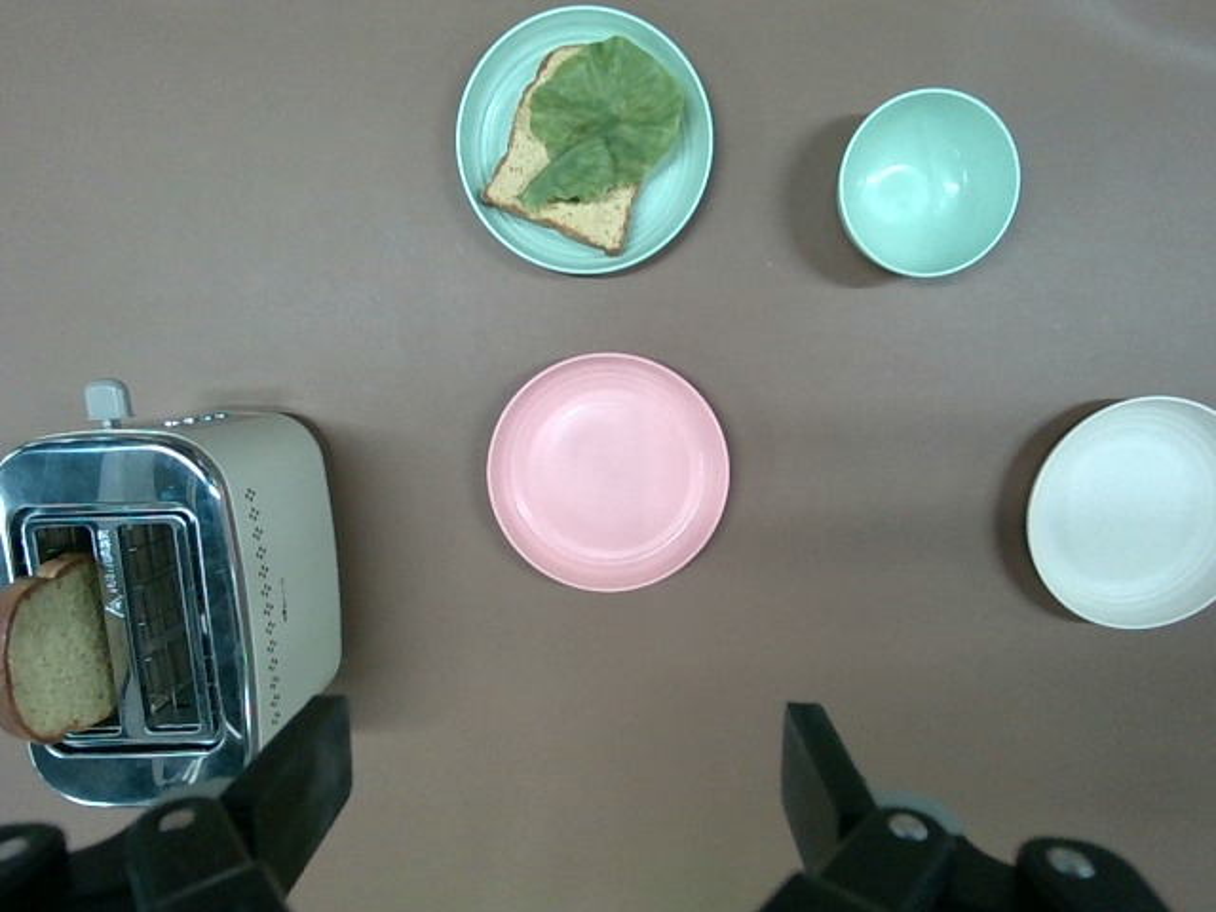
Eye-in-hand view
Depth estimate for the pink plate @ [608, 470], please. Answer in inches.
24.6 in
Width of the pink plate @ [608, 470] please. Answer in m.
0.203 m
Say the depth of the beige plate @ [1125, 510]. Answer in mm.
613 mm
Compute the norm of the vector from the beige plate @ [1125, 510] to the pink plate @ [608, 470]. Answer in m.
0.436 m
